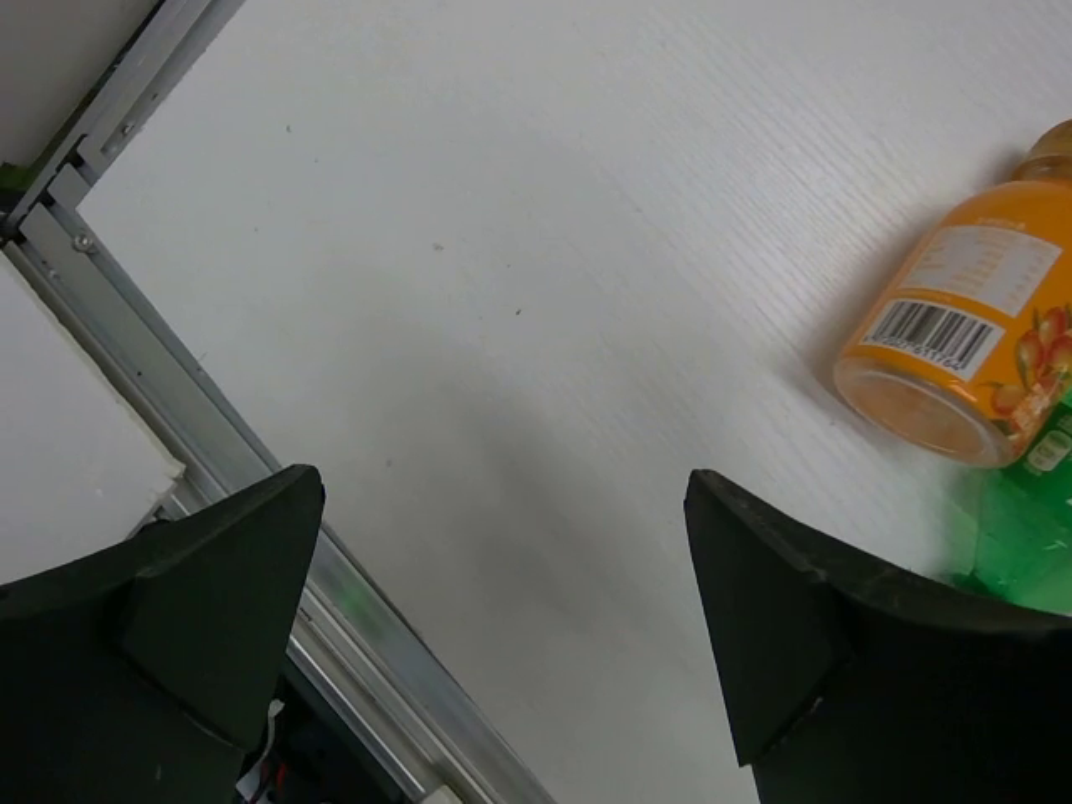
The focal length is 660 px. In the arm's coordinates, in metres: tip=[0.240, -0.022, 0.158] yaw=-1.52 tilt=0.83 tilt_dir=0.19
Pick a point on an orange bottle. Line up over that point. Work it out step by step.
Orange bottle: pixel (958, 359)
Where the gripper would land: (567, 423)
Error right in the picture ≈ 0.127 m
Error up in the picture ≈ 0.028 m
Picture right, in the arm's axes = (cos(yaw), sin(yaw)) = (cos(-1.52), sin(-1.52)) = (0.051, -0.999)
Picture up, in the arm's axes = (-sin(yaw), cos(yaw)) = (0.999, 0.051)
Move = error right · picture right + error up · picture up = 0.127 · (0.051, -0.999) + 0.028 · (0.999, 0.051) = (0.034, -0.125) m
Target = tip + move = (0.240, -0.022) + (0.034, -0.125) = (0.274, -0.147) m
Distance to move = √(0.034² + (-0.125)²) = 0.130 m
Lined up before the move (within 0.02 m)? 0.130 ≥ 0.02, so no
